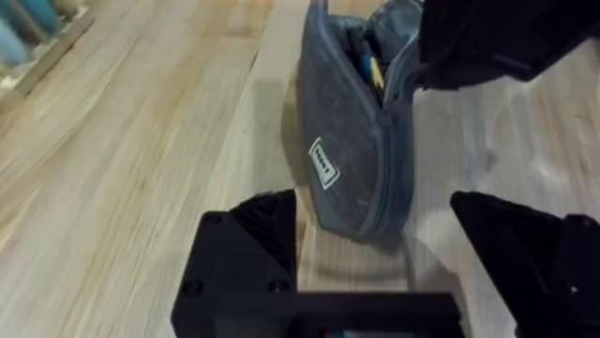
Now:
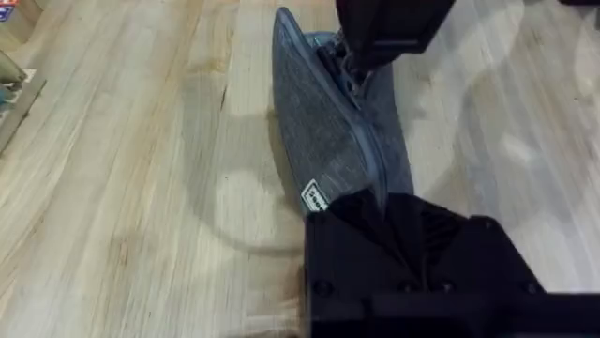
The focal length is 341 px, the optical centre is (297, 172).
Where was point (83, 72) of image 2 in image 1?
[128, 19]
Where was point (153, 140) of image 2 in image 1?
[183, 88]
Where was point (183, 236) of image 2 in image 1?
[197, 174]
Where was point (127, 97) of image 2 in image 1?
[165, 47]
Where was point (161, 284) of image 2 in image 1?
[171, 212]
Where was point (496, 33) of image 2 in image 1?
hidden
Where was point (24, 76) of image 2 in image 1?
[76, 12]
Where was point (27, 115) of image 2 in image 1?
[72, 46]
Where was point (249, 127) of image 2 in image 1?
[273, 91]
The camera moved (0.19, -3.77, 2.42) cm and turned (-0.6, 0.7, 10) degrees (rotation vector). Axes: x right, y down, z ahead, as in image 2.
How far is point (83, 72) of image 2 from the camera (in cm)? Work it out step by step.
Same point in image 1: (128, 19)
Lens distortion: small
Without the rotation = (128, 19) rotated by (0.6, -0.7, -10) degrees = (97, 46)
Disparity in y = 46 - 72 = -26 px
Pixels from centre = 46 - 172 = -126 px
Depth = (focal length · move down - pixels from centre · move ahead) / disparity = (341 · (-3.77) - (-126) · 2.42) / (-26) = (-1285.57 - (-304.92)) / (-26) = -980.65 / (-26) = 37.7 cm
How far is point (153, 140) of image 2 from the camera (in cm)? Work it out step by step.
Same point in image 1: (183, 88)
Lens distortion: small
Without the rotation = (183, 88) rotated by (0.6, -0.7, -10) degrees = (165, 105)
Disparity in y = 105 - 140 = -35 px
Pixels from centre = 105 - 172 = -67 px
Depth = (focal length · move down - pixels from centre · move ahead) / disparity = (341 · (-3.77) - (-67) · 2.42) / (-35) = (-1285.57 - (-162.14)) / (-35) = -1123.43 / (-35) = 32.1 cm
